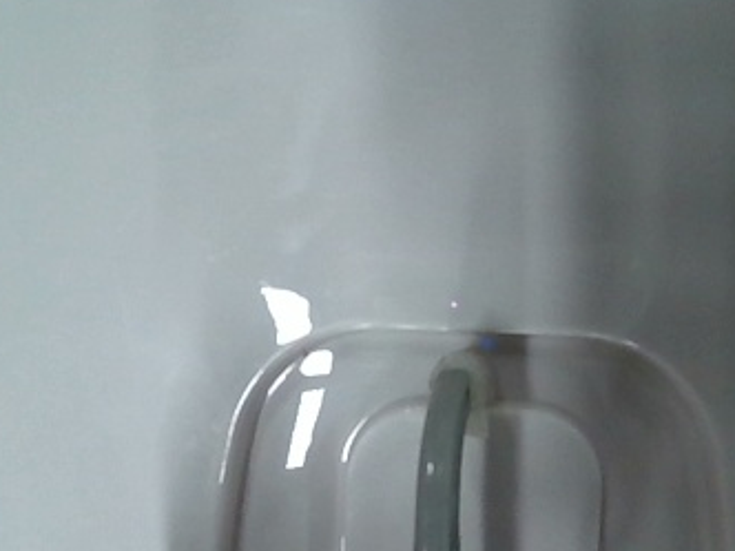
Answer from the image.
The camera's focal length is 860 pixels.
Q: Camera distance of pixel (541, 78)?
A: Its depth is about 17.4 centimetres.
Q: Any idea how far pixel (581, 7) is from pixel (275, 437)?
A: Around 10.7 centimetres, point to point.
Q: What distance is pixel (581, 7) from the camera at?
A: Looks like 17.3 centimetres.
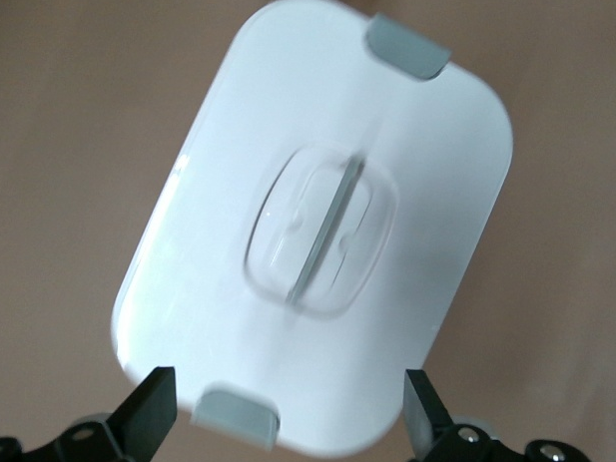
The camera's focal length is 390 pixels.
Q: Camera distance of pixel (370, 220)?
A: Its depth is about 30.3 centimetres.
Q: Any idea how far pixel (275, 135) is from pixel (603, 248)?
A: Around 38.7 centimetres, point to point.
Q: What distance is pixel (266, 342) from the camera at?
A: Looks like 29.9 centimetres.
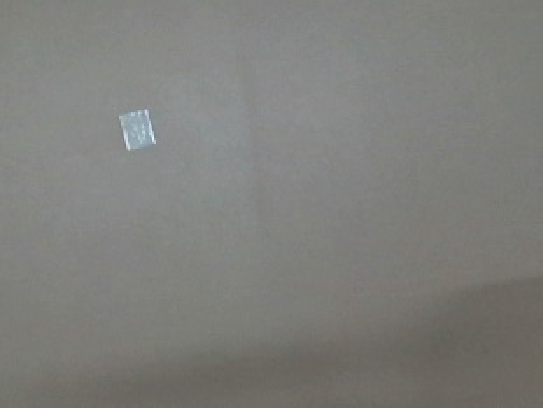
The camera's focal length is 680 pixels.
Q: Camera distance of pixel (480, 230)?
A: Its depth is about 57.3 centimetres.
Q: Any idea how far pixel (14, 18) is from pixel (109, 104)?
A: Around 10.2 centimetres, point to point.
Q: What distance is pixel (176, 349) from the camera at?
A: Looks like 55.5 centimetres.
